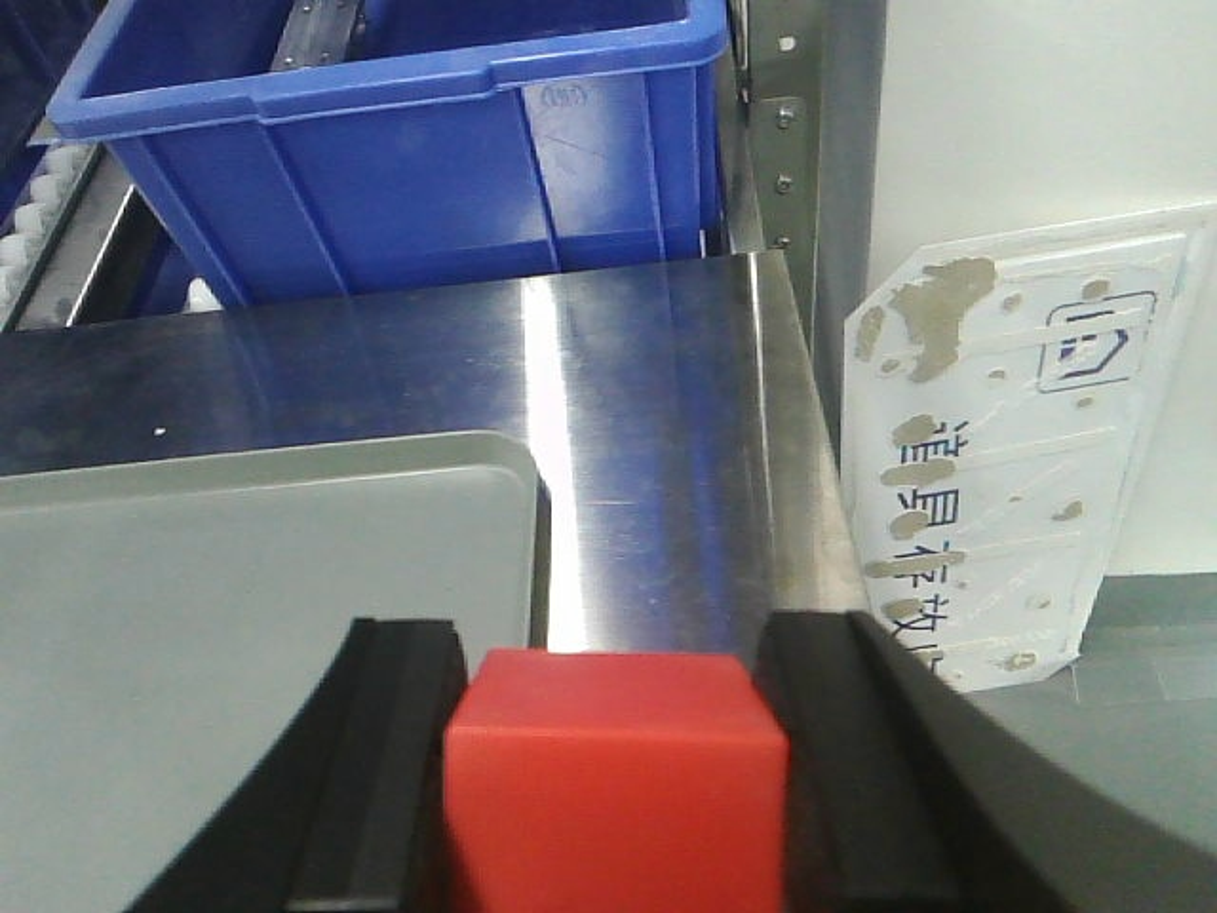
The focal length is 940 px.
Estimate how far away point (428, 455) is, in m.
0.46
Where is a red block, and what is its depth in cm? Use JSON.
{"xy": [613, 790], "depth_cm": 9.1}
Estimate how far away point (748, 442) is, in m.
0.45
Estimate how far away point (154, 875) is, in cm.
33.5
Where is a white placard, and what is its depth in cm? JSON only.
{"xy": [1006, 476], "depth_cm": 95.7}
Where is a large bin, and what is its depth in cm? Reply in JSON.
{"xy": [421, 135], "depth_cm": 50.4}
